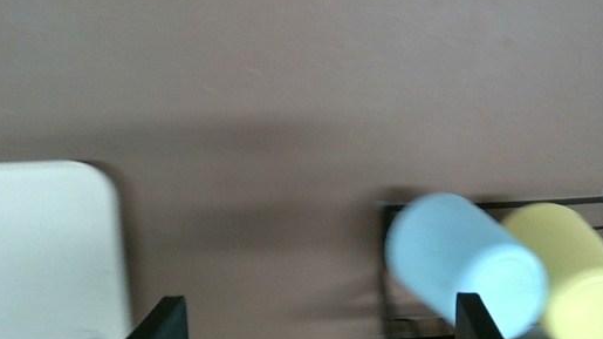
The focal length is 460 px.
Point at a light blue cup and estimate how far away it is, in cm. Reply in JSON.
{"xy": [446, 249], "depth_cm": 27.7}
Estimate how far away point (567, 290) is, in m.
0.249
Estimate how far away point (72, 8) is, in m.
0.373
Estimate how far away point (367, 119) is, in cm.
39.4
